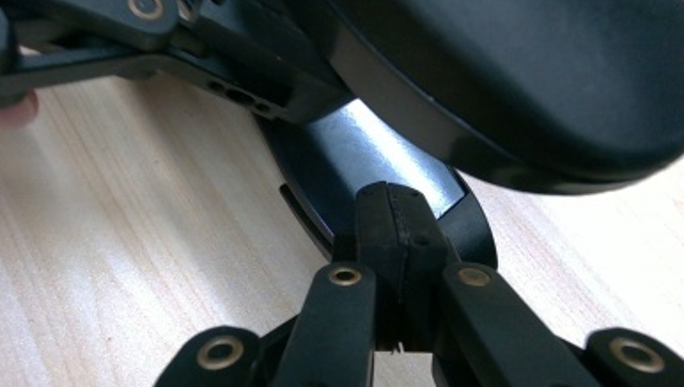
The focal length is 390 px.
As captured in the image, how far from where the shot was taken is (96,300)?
11.7 centimetres

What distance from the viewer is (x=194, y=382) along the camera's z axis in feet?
0.146

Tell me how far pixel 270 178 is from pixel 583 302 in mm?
113

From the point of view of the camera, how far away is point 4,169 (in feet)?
0.426

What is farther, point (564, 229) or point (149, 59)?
point (564, 229)

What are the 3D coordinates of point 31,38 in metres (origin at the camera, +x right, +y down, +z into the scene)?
(-0.053, -0.027, 0.067)

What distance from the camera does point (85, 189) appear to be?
0.129m

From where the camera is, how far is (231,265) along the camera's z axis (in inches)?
4.84

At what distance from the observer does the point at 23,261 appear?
12.0cm

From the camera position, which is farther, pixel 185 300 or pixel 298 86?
pixel 185 300

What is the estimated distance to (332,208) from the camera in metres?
0.107

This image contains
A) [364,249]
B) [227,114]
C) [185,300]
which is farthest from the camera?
[227,114]

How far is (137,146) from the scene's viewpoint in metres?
0.135

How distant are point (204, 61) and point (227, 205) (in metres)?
0.062

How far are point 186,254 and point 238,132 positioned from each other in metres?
0.046

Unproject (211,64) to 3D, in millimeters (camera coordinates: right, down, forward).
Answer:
(-26, -26, 77)

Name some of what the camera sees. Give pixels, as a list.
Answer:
- case [527,61]

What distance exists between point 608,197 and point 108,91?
18.7cm
